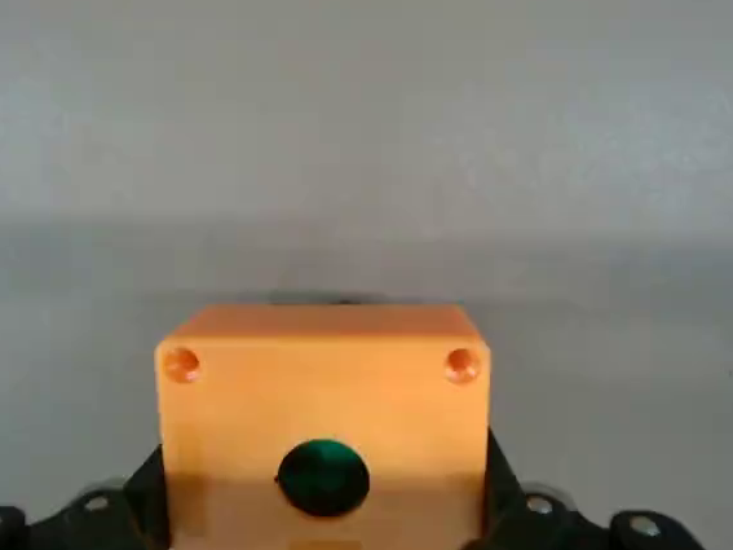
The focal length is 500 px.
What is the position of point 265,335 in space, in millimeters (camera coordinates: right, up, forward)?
(-24, -15, 120)

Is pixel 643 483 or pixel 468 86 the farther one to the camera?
pixel 643 483

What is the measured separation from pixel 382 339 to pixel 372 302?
8.8 centimetres

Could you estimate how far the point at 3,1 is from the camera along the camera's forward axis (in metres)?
0.188

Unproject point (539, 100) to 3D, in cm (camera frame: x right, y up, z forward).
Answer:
(6.7, 6.8, 19.5)

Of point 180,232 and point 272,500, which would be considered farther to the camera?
point 180,232

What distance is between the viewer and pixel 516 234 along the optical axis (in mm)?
202

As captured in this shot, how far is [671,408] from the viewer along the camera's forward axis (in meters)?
0.213

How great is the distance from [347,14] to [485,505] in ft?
0.567

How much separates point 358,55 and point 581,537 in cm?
17.1

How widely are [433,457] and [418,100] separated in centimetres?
13.4

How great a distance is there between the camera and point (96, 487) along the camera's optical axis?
103 mm

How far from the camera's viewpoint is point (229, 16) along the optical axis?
18.9 cm

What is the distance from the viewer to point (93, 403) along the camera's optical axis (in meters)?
0.210

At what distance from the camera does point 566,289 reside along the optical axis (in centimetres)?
20.5

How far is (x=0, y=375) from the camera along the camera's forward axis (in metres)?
0.208

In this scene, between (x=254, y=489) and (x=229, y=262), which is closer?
(x=254, y=489)

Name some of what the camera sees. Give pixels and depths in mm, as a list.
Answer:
- green button (325, 476): 122 mm
- orange button box (322, 410): 119 mm
